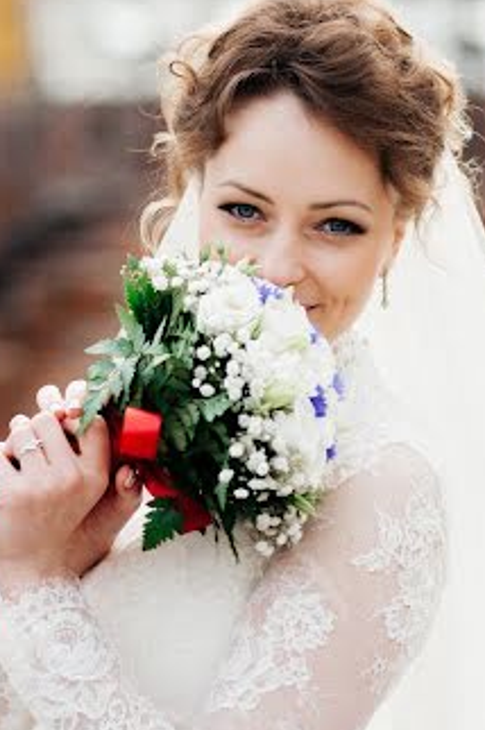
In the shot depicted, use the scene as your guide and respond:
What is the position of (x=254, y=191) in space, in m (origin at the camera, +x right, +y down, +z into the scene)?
(0.01, -0.20, 2.32)

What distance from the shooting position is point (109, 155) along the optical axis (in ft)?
65.1

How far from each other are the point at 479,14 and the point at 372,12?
60.3ft

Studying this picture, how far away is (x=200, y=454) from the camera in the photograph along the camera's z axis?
215cm

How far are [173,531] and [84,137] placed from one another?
59.3 feet

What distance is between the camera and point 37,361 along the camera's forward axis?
1779cm

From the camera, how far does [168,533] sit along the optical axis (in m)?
2.16

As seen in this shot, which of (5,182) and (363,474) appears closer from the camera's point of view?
(363,474)

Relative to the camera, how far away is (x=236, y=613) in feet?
7.51

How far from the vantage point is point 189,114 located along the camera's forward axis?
243 cm

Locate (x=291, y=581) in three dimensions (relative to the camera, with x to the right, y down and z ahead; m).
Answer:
(0.05, 0.23, 2.18)

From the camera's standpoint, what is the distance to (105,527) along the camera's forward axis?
224 cm

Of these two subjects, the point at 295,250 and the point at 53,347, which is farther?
the point at 53,347

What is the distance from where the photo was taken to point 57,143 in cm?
2010

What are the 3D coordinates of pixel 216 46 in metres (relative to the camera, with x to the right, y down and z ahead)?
(-0.03, -0.38, 2.40)

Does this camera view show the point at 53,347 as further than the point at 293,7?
Yes

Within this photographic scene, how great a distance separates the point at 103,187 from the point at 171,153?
17.0m

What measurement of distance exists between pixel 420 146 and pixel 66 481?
1.97 ft

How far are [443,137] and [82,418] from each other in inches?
23.7

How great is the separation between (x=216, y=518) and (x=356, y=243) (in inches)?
15.7

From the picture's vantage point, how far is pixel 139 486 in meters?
2.18
